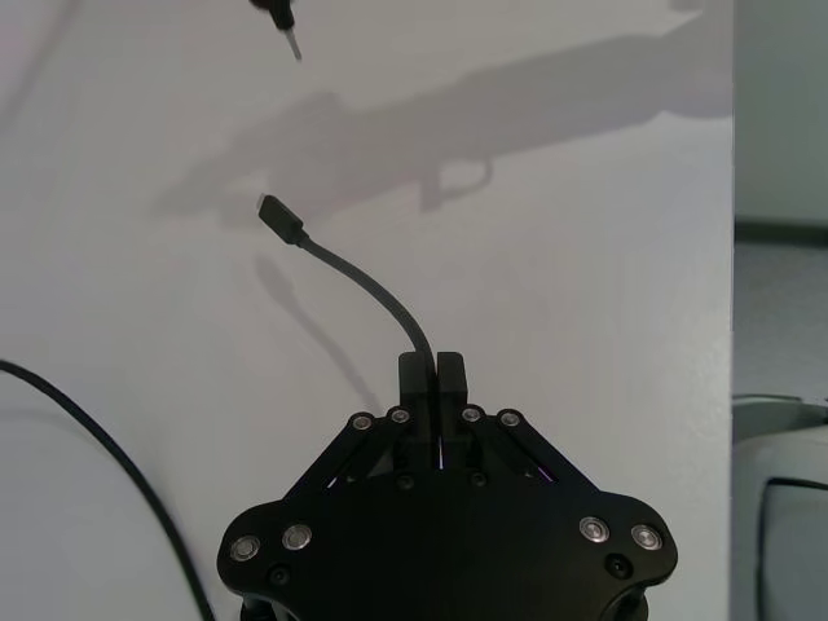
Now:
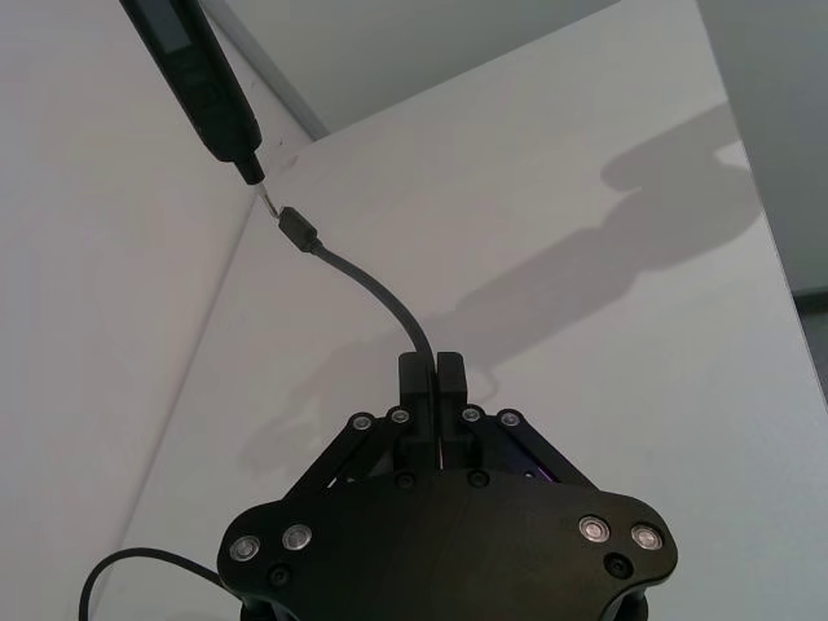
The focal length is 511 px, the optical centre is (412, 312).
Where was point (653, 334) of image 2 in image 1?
[588, 195]
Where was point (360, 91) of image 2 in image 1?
out of view
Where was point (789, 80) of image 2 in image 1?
out of view
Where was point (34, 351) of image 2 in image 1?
out of view
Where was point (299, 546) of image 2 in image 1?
on the gripper
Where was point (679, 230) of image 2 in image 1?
[645, 91]
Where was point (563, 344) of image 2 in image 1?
[488, 186]
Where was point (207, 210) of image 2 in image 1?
out of view
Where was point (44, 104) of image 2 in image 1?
out of view
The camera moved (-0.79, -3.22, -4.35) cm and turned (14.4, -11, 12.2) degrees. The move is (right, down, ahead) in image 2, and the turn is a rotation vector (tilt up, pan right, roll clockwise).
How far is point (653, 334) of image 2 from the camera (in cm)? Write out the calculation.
In image 1: (588, 195)
Lens distortion: small
Corrected for the turn = (588, 195) rotated by (-14.4, 11, -12.2) degrees = (680, 274)
Parallax in y = 274 - 334 = -60 px
Pixels from centre = 274 - 312 = -38 px
Depth = (focal length * move down - pixels from centre * move ahead) / parallax = (511 * (-3.22) - (-38) * (-4.35)) / (-60) = (-1645.42 - 165.3) / (-60) = -1810.72 / (-60) = 30.2 cm
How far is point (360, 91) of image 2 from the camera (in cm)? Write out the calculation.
In image 1: out of view, so can't triangulate
Depth by eye: about 73.9 cm
